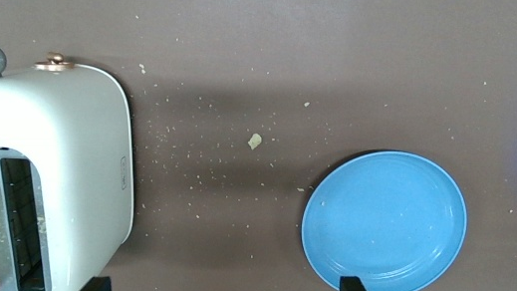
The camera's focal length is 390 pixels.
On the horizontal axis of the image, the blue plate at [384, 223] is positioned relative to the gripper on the right.
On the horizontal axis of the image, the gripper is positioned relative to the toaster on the right.
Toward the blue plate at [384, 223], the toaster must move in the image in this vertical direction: down.
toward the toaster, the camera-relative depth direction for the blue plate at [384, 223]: closer
